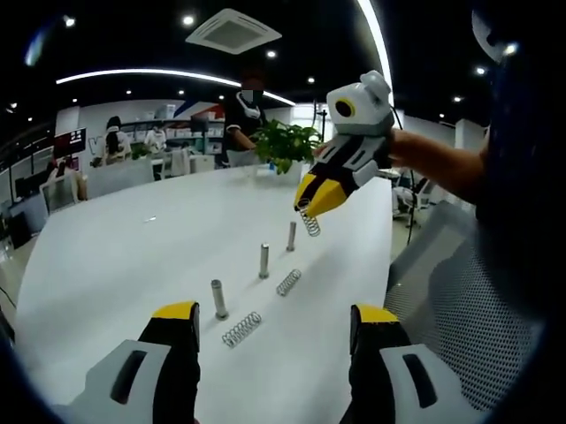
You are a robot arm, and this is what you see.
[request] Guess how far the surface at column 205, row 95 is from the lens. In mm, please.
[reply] The camera is 3877 mm from the surface at column 205, row 95.
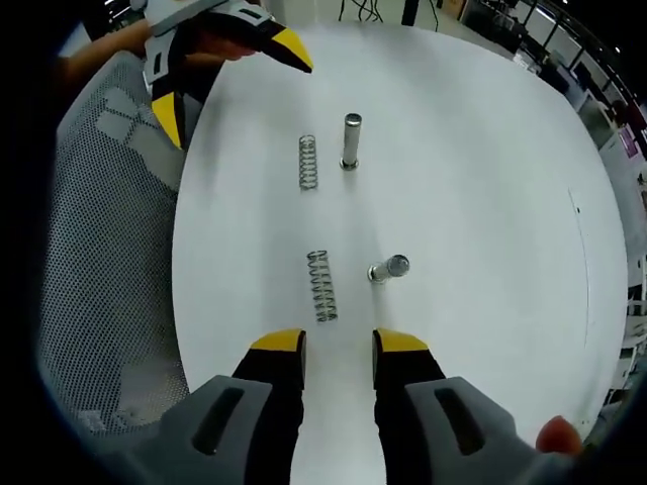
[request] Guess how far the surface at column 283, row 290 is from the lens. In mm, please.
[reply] The camera is 157 mm from the surface at column 283, row 290.
